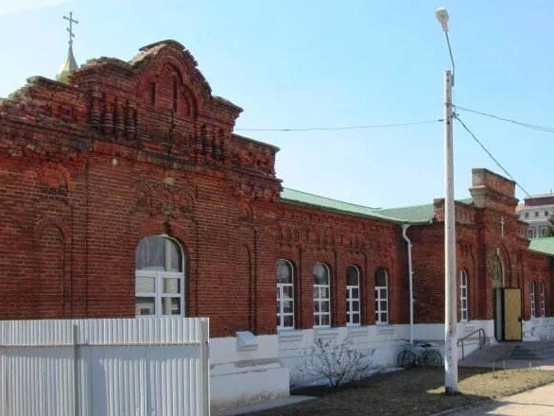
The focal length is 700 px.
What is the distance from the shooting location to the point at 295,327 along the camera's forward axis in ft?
62.1

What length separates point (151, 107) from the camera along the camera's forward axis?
12.7 m

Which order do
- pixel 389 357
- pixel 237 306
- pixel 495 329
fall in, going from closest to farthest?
pixel 237 306, pixel 389 357, pixel 495 329

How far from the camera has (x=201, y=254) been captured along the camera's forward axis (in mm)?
13595

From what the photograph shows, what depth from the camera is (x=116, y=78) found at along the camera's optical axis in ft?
39.5

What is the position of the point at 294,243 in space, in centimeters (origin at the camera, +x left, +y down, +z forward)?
(-48, 98, 1930)

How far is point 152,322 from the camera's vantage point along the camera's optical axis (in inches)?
334

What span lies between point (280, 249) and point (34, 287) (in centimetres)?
896

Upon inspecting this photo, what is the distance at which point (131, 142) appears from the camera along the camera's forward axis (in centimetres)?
1218

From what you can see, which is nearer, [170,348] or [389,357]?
[170,348]

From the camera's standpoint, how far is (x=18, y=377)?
32.1 ft

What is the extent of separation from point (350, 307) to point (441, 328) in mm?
3580

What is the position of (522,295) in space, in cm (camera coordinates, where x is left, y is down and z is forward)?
(-1063, 379, 3004)

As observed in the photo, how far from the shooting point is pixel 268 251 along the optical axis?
608 inches

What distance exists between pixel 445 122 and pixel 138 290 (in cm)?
748

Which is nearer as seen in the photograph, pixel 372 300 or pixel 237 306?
pixel 237 306

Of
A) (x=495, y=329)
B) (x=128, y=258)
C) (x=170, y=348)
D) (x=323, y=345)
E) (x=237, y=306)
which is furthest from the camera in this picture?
(x=495, y=329)

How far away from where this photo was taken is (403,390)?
1579 cm

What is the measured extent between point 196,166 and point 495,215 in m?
16.9

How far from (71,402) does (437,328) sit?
16262mm

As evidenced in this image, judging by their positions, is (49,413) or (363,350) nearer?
(49,413)

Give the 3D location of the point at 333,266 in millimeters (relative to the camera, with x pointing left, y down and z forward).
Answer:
(-1678, 1736, 20767)

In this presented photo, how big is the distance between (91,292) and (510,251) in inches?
833
